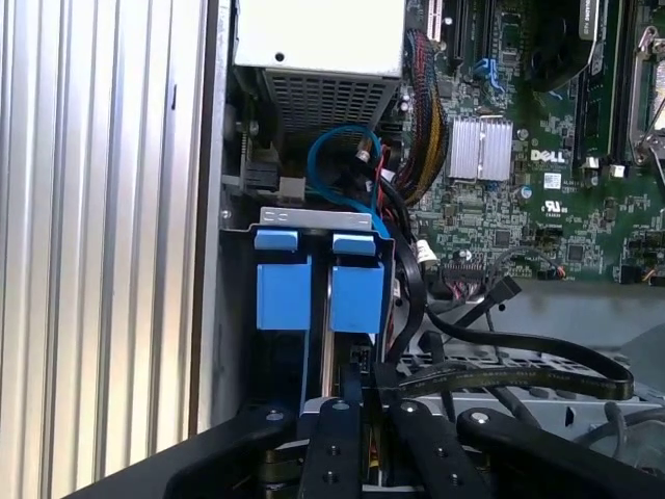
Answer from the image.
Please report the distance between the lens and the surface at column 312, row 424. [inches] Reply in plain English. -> The distance from the camera to the surface at column 312, row 424 is 4.4 inches.
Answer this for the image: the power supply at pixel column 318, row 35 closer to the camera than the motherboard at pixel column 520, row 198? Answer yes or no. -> Yes.
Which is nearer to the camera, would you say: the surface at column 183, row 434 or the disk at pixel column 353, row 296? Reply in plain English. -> For the surface at column 183, row 434 versus the disk at pixel column 353, row 296, closer to the camera is the disk at pixel column 353, row 296.
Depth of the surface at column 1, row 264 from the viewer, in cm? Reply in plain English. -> The surface at column 1, row 264 lies at roughly 30.6 centimetres from the camera.
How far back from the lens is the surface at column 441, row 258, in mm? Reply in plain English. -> From where the picture was taken, the surface at column 441, row 258 is about 300 millimetres away.
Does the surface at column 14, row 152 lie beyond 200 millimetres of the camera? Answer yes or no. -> Yes.
